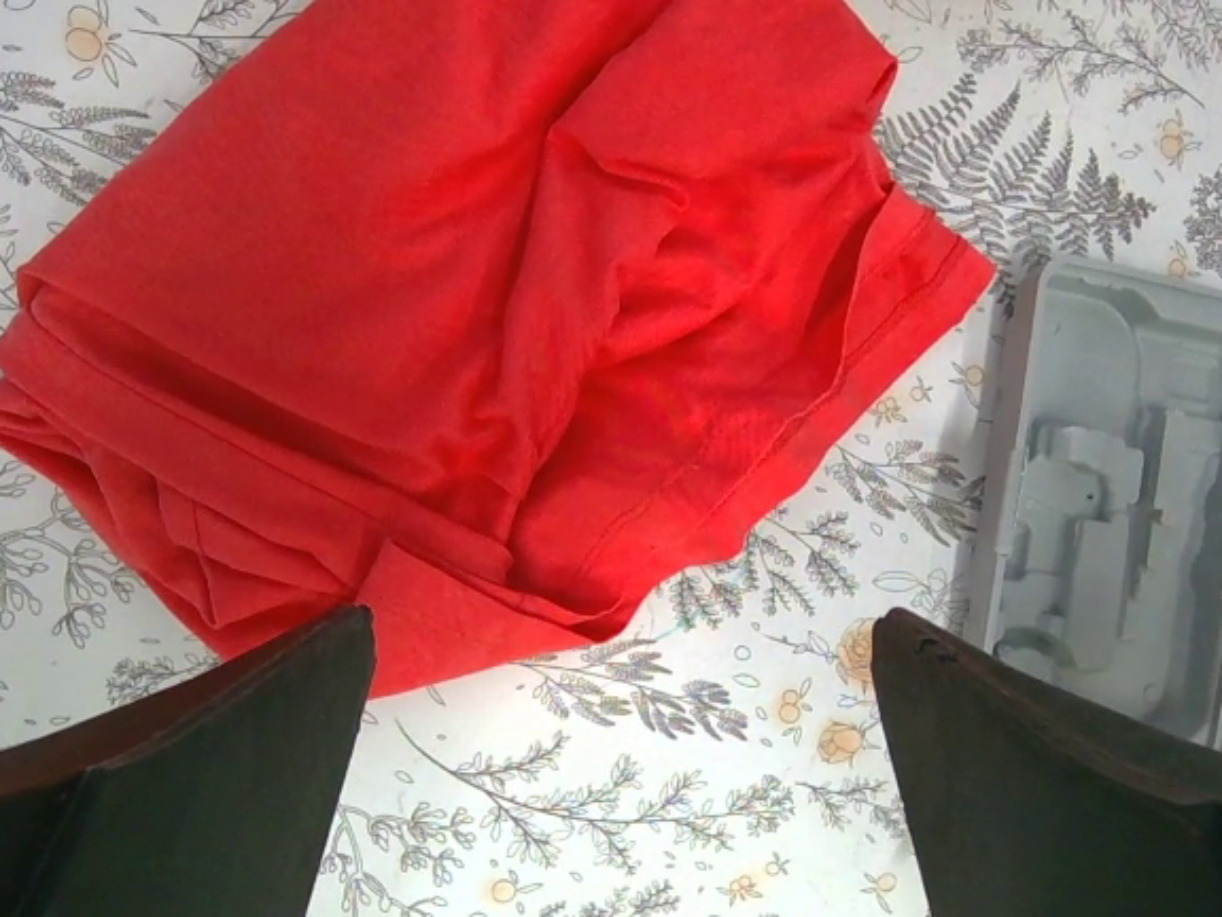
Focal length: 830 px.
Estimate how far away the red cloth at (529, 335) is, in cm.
26.7
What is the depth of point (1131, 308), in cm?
34.2
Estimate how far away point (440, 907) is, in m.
0.306
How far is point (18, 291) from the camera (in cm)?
24.9
